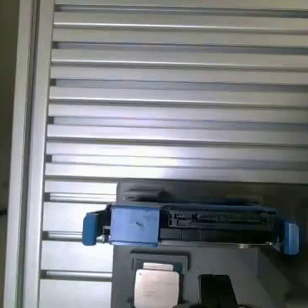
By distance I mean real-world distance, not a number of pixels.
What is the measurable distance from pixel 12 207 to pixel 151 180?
14.6 centimetres

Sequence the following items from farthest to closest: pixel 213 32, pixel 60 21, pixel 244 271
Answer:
1. pixel 60 21
2. pixel 213 32
3. pixel 244 271

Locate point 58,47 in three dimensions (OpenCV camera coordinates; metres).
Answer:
(-0.100, -0.114, 0.360)

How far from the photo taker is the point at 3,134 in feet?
4.147

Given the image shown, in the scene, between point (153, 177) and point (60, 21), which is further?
point (60, 21)

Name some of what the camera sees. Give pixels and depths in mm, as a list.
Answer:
- small square silver chip (157,287): 304 mm

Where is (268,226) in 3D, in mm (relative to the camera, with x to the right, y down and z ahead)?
(61, 39, 168)

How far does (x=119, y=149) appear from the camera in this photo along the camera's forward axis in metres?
0.340

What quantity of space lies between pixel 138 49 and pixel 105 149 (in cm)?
11.0

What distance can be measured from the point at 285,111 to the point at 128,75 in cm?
16.5

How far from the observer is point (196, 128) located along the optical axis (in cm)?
33.0

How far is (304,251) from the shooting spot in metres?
0.283

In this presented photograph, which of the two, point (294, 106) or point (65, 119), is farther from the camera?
point (65, 119)

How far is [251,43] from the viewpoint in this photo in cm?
32.7

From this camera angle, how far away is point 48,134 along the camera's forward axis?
1.152ft

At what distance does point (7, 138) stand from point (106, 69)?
1036 mm

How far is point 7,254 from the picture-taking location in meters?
0.346

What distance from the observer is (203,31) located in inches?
13.20
